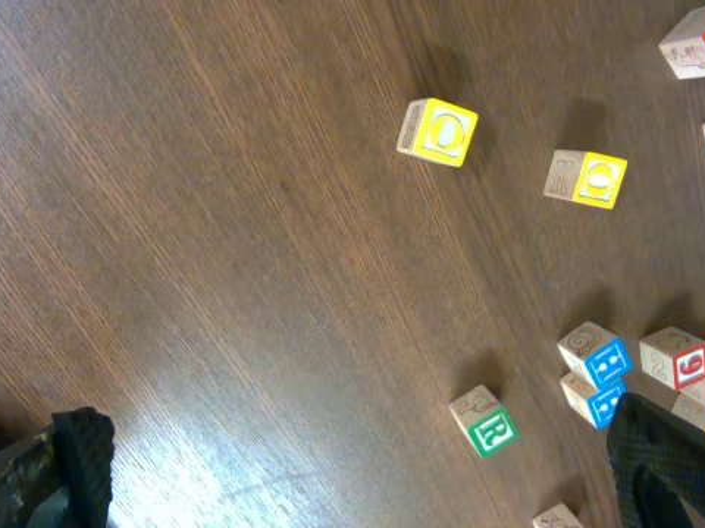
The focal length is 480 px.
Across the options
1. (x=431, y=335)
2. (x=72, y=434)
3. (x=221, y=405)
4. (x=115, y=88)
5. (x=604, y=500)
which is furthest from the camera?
(x=604, y=500)

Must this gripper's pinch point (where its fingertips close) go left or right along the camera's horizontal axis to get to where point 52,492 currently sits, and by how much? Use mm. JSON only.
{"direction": "left", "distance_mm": 46}

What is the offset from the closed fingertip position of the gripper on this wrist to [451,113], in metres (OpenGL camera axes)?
(0.055, 0.115, -0.162)

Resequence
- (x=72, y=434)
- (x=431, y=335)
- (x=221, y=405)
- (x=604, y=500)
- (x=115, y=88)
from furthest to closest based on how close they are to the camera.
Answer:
(x=604, y=500)
(x=431, y=335)
(x=221, y=405)
(x=115, y=88)
(x=72, y=434)

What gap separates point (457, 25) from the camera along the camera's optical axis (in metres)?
0.28

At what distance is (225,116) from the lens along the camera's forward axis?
0.26 meters

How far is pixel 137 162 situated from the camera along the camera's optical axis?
0.26m

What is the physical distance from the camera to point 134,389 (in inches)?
11.46

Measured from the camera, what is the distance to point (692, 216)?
0.35 m

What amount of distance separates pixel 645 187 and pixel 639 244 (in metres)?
0.04

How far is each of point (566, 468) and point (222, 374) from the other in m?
0.29

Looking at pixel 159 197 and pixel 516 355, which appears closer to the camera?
pixel 159 197

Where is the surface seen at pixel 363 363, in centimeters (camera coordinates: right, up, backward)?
(0.7, -6.7, -32.1)

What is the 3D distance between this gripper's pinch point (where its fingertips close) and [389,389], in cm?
24.3

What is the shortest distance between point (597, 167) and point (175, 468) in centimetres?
32.7

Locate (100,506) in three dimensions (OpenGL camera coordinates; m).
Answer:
(-0.046, -0.044, -0.085)

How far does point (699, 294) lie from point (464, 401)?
205 millimetres

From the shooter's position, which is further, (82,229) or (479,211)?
(479,211)

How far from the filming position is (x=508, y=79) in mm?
291

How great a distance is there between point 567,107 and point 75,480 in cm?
32.1

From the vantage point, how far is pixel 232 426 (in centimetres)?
31.2

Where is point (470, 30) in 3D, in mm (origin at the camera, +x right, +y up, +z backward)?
(69, 137, -278)

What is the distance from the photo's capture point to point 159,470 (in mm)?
309

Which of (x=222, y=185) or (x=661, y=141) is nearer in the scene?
(x=222, y=185)

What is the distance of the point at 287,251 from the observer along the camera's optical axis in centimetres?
28.9

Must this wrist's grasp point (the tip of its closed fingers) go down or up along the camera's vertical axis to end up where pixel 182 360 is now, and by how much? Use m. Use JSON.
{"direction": "down", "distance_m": 0.026}

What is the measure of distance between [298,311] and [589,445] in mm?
268
